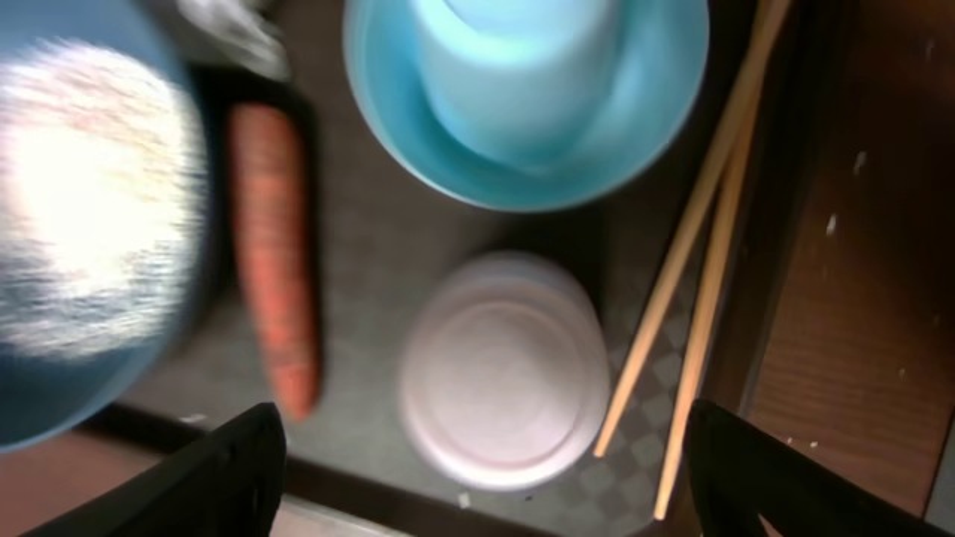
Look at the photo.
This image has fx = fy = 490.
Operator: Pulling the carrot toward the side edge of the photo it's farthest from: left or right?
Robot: right
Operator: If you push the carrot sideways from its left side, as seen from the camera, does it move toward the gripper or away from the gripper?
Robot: toward the gripper
